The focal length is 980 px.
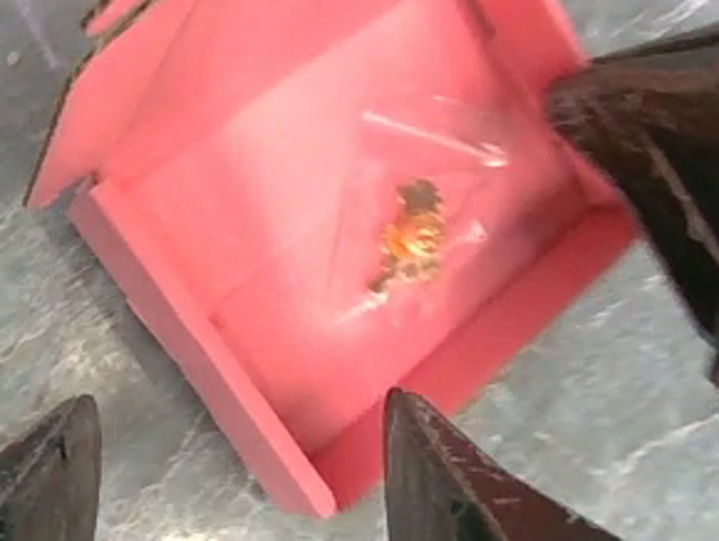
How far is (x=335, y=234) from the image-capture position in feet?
0.77

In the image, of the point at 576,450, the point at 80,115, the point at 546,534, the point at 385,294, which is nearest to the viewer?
the point at 546,534

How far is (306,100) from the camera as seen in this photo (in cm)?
23.4

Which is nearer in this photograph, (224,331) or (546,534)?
(546,534)

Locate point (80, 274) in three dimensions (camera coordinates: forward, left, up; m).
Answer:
(0.205, 0.060, -0.001)

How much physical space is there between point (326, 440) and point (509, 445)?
0.172 ft

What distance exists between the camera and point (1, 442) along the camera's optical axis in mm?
192

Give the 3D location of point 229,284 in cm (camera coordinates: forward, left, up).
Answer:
(22.0, 3.0, -0.3)

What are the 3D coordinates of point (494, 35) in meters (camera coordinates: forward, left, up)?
(0.263, -0.035, 0.062)

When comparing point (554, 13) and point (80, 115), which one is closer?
point (80, 115)

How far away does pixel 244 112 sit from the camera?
22.6 centimetres

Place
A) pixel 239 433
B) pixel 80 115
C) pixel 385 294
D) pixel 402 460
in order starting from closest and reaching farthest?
pixel 402 460 < pixel 80 115 < pixel 239 433 < pixel 385 294

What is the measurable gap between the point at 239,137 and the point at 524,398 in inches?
3.93

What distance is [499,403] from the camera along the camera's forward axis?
0.828 feet

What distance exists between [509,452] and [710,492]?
70mm

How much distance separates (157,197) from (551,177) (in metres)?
0.11

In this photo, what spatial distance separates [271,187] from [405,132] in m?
0.04

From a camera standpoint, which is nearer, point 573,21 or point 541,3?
point 541,3

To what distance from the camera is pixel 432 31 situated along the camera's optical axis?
10.01 inches

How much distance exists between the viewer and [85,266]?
20.6 cm

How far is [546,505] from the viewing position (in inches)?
3.93

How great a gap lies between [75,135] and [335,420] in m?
0.10

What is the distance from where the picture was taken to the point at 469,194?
0.833ft
